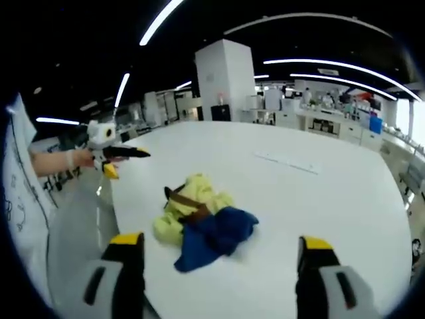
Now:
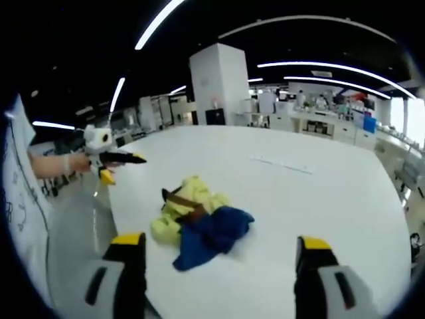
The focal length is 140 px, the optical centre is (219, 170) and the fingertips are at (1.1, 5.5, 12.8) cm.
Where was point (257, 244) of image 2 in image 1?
[261, 246]
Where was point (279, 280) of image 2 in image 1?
[281, 282]
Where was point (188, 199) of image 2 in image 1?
[191, 198]
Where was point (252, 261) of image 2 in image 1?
[255, 263]
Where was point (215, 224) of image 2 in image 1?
[218, 225]
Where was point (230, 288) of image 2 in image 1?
[232, 290]
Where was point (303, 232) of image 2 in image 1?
[305, 232]
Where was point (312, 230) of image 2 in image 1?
[315, 231]
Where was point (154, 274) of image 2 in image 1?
[155, 275]
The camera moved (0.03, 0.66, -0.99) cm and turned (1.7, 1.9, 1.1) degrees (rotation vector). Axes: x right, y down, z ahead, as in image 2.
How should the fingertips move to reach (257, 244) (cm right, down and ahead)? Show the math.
Same point in image 1: (261, 246)
Lens distortion: too large to triangulate
Depth ≈ 23.2 cm
Right of the camera ≈ 7.3 cm
Down from the camera ≈ 14.2 cm
Offset = (right, down, depth) − fingertips = (7.3, 14.2, 23.2) − (1.1, 5.5, 12.8) = (6.2, 8.7, 10.4) cm
Between the fingers? no
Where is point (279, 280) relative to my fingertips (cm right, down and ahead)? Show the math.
Same point in image 1: (281, 282)
Lens distortion: too large to triangulate
Depth ≈ 15.8 cm
Right of the camera ≈ 9.7 cm
Down from the camera ≈ 17.8 cm
Offset = (right, down, depth) − fingertips = (9.7, 17.8, 15.8) − (1.1, 5.5, 12.8) = (8.6, 12.3, 3.0) cm
Between the fingers? no
